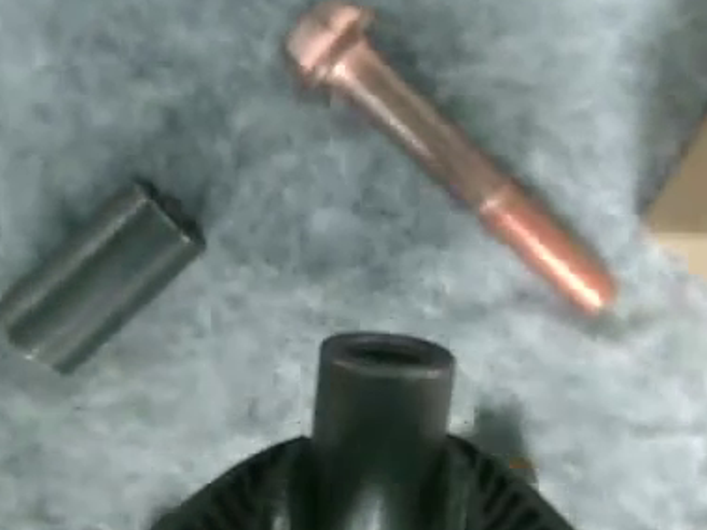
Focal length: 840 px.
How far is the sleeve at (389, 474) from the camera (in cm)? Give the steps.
Physical size ≈ 2.1 cm
Opposite edges: (289, 471), (444, 477)
Size in the image = sqrt((444 - 289)^2 + (477 - 471)^2) = 155 px
Distance from the camera = focal length * physical size / size in the image = 840 * 2.1 / 155 = 11.4 cm
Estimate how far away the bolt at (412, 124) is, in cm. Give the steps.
Physical size ≈ 7.4 cm
Opposite edges: (303, 15), (600, 312)
Size in the image = sqrt((600 - 303)^2 + (312 - 15)^2) = 420 px
Distance from the camera = focal length * physical size / size in the image = 840 * 7.4 / 420 = 14.8 cm
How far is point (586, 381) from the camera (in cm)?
16.3
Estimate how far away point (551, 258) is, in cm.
15.3
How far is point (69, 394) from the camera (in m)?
0.156
